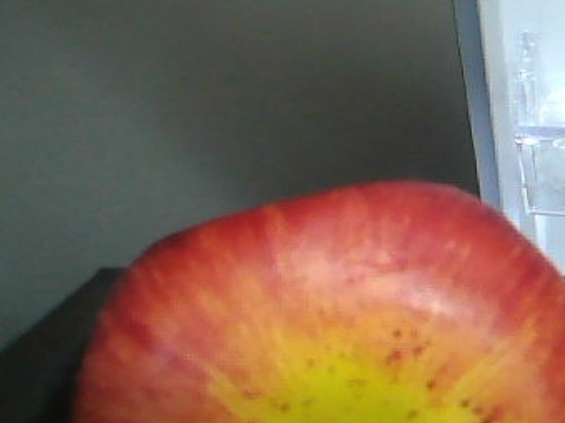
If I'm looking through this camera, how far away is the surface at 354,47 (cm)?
~169.4 centimetres
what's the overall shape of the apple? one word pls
Round
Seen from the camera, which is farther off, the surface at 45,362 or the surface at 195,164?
The surface at 195,164
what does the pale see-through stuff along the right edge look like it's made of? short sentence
It looks like clear plastic.
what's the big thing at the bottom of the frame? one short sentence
It's a red and yellow apple.
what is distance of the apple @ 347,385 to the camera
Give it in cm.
~8.7 centimetres
